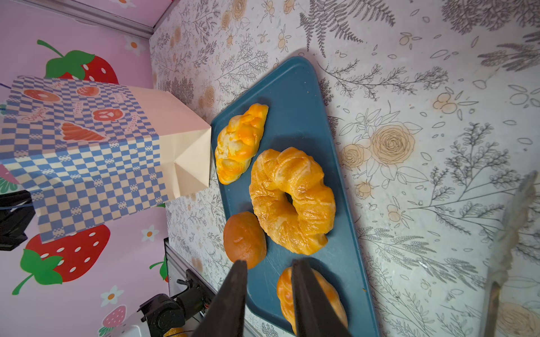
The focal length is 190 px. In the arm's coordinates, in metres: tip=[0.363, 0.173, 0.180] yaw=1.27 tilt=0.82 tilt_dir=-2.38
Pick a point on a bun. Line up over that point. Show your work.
Bun: pixel (244, 236)
Going straight down, the gripper lands at: (369, 202)
Error right in the picture: about -0.175 m
Error up in the picture: about -0.080 m
Picture right, in the arm's axes = (cos(yaw), sin(yaw)) = (cos(1.27), sin(1.27)) = (0.296, 0.955)
Picture up, in the arm's axes = (-sin(yaw), cos(yaw)) = (-0.955, 0.296)
Move = error right * picture right + error up * picture up = -0.175 * (0.296, 0.955) + (-0.080) * (-0.955, 0.296) = (0.025, -0.191) m
Target = tip + move = (0.363, 0.173) + (0.025, -0.191) = (0.388, -0.018) m
Distance to move = sqrt(0.025^2 + (-0.191)^2) = 0.193 m
Lined up to begin with (within 0.02 m)? 0.193 >= 0.02, so no
